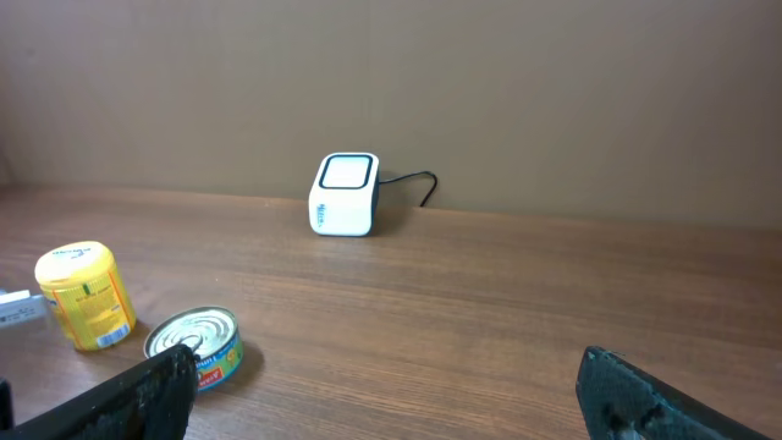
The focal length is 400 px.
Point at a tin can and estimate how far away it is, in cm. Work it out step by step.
Location: (77, 273)
Edges: (64, 245), (110, 345)
Span in the image = √((110 − 64)² + (345 − 245)²) = 110 px
True span ≈ 10.1 cm
Distance from the camera = focal length × true span ÷ span in the image = 400 × 10.1 ÷ 110 = 36.7 cm
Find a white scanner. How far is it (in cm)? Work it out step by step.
Location: (343, 193)
Edges: (309, 194), (376, 194)
Span in the image = 376 − 309 = 67 px
True span ≈ 9.4 cm
Distance from the camera = focal length × true span ÷ span in the image = 400 × 9.4 ÷ 67 = 56.1 cm
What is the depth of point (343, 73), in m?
0.60
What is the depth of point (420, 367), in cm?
33.6
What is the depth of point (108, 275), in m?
0.36
